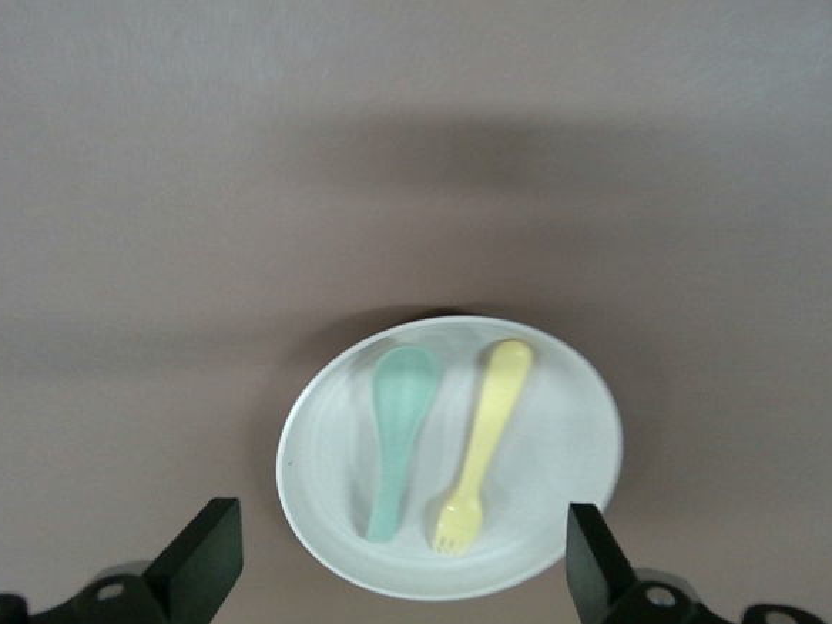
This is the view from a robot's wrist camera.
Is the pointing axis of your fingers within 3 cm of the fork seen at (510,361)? nope
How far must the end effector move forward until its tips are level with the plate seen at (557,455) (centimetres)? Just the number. 17.9
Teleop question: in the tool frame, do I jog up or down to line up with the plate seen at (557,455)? down
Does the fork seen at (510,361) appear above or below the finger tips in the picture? above
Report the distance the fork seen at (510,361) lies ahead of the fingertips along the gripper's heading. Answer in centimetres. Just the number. 15.1
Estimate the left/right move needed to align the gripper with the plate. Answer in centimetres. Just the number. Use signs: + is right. 8.4
